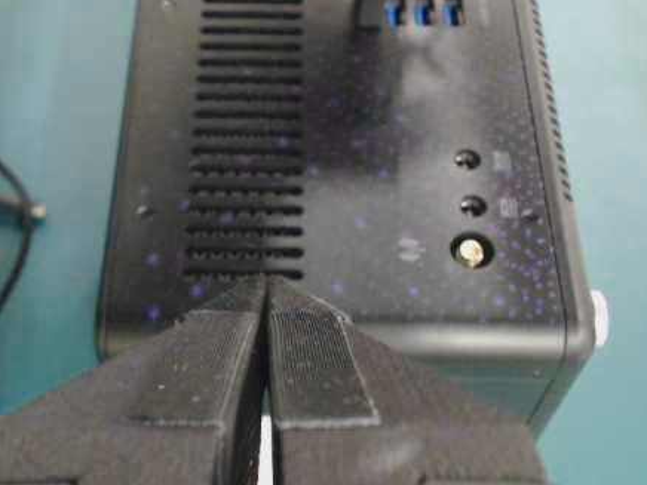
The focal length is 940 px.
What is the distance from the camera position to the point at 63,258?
438 millimetres

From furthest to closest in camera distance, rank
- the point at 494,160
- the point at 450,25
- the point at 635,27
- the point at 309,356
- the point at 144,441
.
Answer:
1. the point at 635,27
2. the point at 450,25
3. the point at 494,160
4. the point at 309,356
5. the point at 144,441

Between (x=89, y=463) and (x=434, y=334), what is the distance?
14.1cm

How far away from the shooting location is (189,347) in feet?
0.39

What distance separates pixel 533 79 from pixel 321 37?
5.9cm

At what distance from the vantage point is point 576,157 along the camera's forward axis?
1.627ft

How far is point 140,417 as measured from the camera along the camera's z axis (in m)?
0.09

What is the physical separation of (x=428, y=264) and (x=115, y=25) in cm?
35.7

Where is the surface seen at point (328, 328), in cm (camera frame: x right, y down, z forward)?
(0.1, 1.1, 12.5)

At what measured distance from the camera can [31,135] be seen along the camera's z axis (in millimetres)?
479

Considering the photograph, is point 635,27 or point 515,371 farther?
point 635,27

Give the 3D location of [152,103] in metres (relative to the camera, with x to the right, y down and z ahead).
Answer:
(-0.045, -0.036, 0.246)

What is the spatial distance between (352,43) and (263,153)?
45mm

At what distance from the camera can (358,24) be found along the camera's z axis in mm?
263

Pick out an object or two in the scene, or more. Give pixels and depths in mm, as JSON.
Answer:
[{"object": "blue ports", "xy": [426, 17], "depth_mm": 274}, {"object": "box", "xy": [352, 140], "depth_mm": 243}]

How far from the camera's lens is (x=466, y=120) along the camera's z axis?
0.813ft

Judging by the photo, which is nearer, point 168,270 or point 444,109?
point 168,270

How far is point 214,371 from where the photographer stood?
109mm
